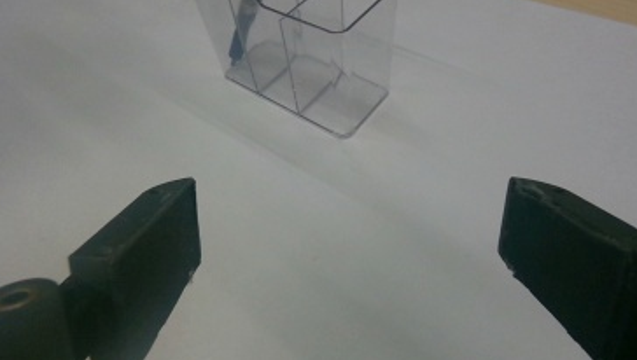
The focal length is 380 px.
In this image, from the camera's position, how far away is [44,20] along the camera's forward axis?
397mm

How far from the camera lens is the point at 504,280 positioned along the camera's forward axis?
0.20 metres

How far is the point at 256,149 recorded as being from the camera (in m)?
0.27

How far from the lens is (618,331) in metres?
0.07

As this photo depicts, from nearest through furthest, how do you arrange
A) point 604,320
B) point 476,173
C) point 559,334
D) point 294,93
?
1. point 604,320
2. point 559,334
3. point 476,173
4. point 294,93

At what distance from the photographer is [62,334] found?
53mm

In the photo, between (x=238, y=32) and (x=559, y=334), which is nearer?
(x=559, y=334)

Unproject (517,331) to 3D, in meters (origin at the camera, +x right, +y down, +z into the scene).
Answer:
(0.097, 0.074, 0.187)

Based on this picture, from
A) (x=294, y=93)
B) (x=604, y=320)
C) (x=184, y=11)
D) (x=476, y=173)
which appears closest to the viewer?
(x=604, y=320)

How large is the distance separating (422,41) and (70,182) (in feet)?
0.95

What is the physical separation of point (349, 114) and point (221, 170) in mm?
98

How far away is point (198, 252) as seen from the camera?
3.73 inches

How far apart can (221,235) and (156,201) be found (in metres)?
0.15

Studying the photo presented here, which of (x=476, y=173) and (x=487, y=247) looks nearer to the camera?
(x=487, y=247)

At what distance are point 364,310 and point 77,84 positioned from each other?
1.011 ft

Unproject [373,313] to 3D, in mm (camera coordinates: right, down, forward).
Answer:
(28, 69, 197)

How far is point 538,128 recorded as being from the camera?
0.25m

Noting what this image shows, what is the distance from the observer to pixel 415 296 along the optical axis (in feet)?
0.66

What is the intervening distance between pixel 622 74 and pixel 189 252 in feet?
1.05

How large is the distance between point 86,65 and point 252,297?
0.28 metres

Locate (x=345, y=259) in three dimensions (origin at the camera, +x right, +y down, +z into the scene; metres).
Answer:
(0.015, 0.045, 0.215)

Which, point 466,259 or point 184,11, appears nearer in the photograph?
point 466,259

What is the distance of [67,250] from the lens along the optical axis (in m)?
0.24
